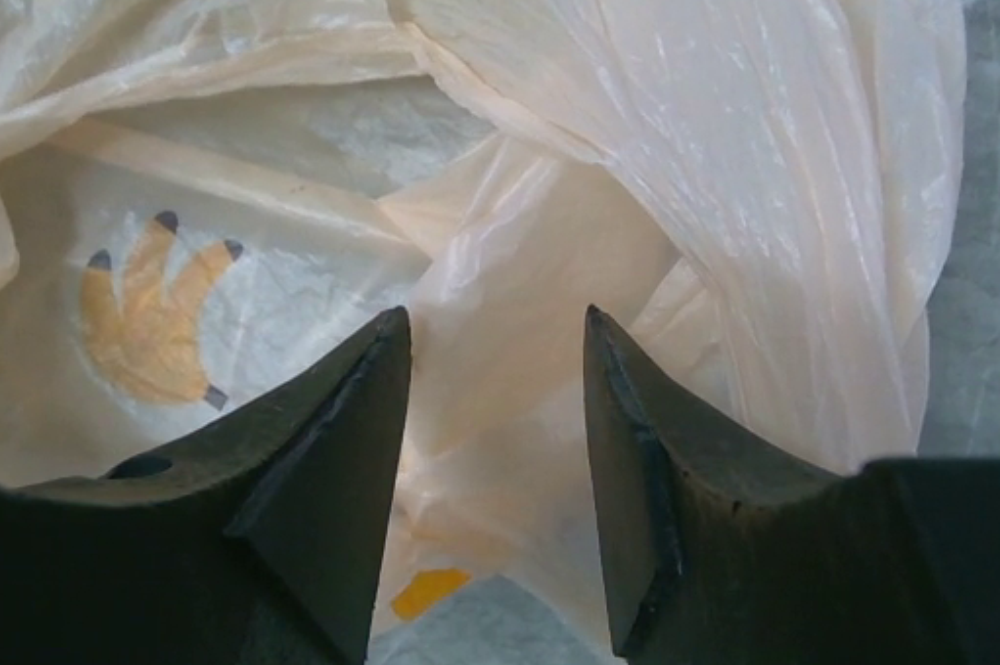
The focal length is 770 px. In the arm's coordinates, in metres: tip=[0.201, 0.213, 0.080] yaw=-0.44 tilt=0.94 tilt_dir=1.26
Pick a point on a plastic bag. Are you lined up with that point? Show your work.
Plastic bag: pixel (681, 6)
Going straight down, the gripper lands at: (504, 328)
Gap right in the image ≈ 0.037 m
Gap up in the image ≈ 0.065 m
Image right, in the arm's axes = (cos(yaw), sin(yaw)) = (cos(-0.44), sin(-0.44)) = (0.905, -0.426)
Image up, in the arm's axes = (-sin(yaw), cos(yaw)) = (0.426, 0.905)
Move = gap right × image right + gap up × image up = 0.037 × (0.905, -0.426) + 0.065 × (0.426, 0.905) = (0.061, 0.043) m
Goal = tip + move = (0.201, 0.213) + (0.061, 0.043) = (0.262, 0.256) m
Length of the move = √(0.061² + 0.043²) = 0.075 m
Lined up (within 0.02 m)? 0.075 ≥ 0.02, so no
